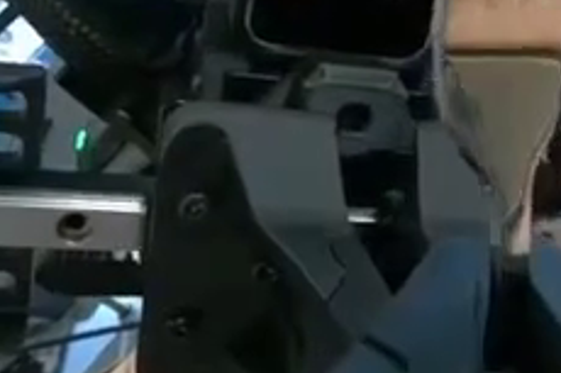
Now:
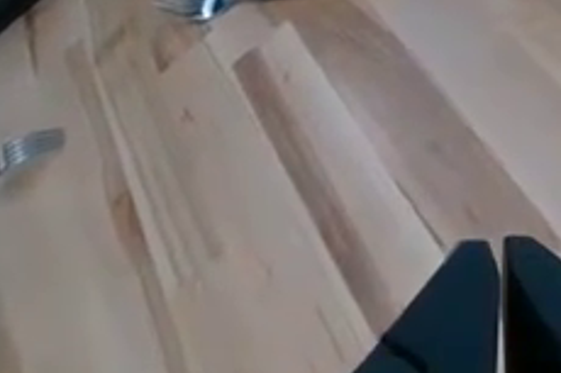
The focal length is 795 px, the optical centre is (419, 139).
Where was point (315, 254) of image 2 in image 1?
out of view
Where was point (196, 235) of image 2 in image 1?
out of view
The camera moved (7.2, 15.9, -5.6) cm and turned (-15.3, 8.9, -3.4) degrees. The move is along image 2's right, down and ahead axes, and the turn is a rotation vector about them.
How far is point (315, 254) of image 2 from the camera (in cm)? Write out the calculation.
In image 1: out of view, so can't triangulate
Estimated depth ~ 37.3 cm
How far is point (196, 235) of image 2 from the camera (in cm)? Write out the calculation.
In image 1: out of view, so can't triangulate
Estimated depth ~ 41.5 cm
